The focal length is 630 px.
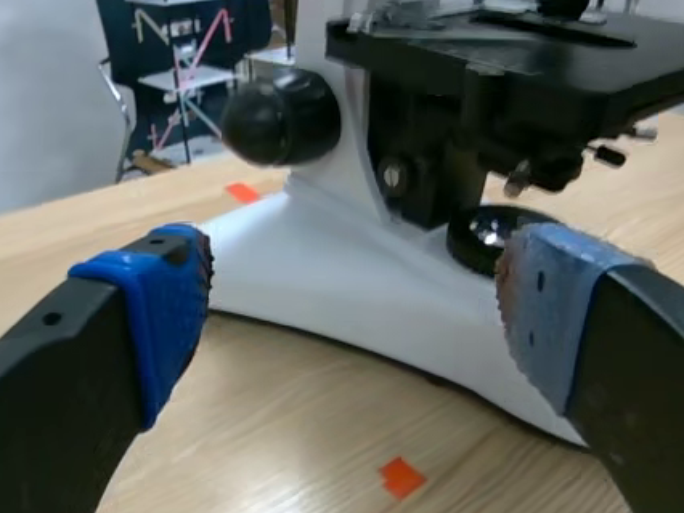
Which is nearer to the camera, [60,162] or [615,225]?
[615,225]

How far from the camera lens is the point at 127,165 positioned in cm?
132.1

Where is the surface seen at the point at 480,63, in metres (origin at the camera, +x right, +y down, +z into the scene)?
(0.051, -0.071, 0.236)

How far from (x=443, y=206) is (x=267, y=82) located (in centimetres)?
11.6

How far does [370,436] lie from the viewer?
12.59 inches

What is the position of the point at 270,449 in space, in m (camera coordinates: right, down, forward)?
(-0.035, 0.095, 0.309)

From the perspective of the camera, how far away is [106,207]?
0.521 metres

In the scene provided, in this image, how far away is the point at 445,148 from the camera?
0.321m

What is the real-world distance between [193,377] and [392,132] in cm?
17.3

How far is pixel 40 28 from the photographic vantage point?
1224 mm

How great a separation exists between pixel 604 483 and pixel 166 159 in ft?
3.664

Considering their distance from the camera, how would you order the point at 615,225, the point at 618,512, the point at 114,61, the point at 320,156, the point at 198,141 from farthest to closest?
the point at 198,141 > the point at 114,61 > the point at 615,225 > the point at 320,156 > the point at 618,512

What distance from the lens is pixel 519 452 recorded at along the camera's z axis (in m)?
0.316

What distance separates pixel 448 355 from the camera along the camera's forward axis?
32.6 centimetres

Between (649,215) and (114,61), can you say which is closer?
(649,215)

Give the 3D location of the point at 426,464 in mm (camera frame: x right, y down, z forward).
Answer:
(40, 100, 307)

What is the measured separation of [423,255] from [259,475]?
13.8 centimetres

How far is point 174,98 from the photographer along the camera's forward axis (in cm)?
126.6

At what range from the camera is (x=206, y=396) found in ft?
1.107

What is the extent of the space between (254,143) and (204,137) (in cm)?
107.4

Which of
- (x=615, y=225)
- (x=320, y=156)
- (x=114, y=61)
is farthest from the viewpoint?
(x=114, y=61)

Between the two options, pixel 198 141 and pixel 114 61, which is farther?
pixel 198 141

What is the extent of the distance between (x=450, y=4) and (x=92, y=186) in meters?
1.291
